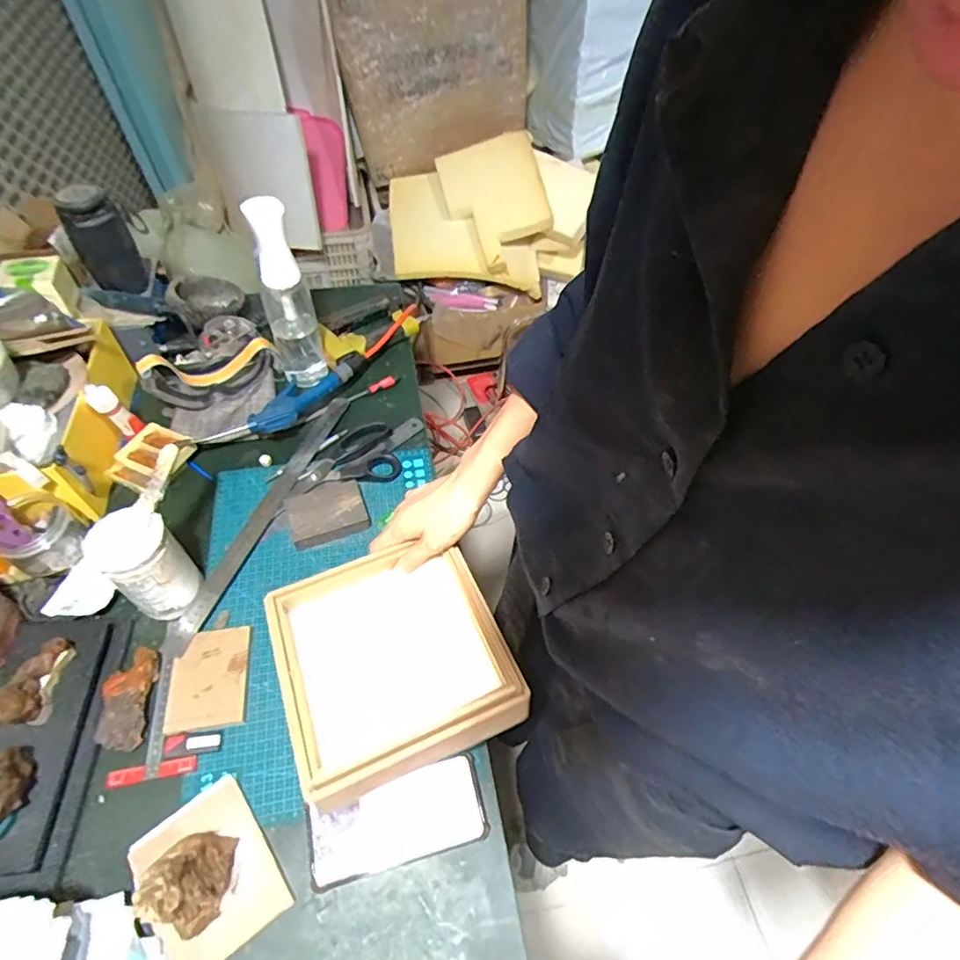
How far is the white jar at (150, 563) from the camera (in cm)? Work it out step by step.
Edge pixels: (102, 518), (192, 602)
Real span parallel to the image plane ≈ 13.7 cm
Apparent span = √((192 − 102)² + (602 − 518)²) = 123 px
Focal length ≈ 550 px
Distance = focal length × real span ÷ apparent span = 550 × 13.7 ÷ 123 = 61.3 cm
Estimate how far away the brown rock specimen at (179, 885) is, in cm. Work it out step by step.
Edge pixels: (231, 837), (181, 939)
Real span parallel to the image plane ≈ 9.5 cm
Apparent span = √((231 − 181)² + (939 − 837)²) = 114 px
Distance = focal length × real span ÷ apparent span = 550 × 9.5 ÷ 114 = 45.8 cm
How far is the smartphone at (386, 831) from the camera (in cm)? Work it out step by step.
Edge pixels: (310, 849), (480, 794)
Real span parallel to the image plane ≈ 17.0 cm
Apparent span = √((480 − 310)² + (849 − 794)²) = 179 px
Distance = focal length × real span ÷ apparent span = 550 × 17.0 ÷ 179 = 52.2 cm
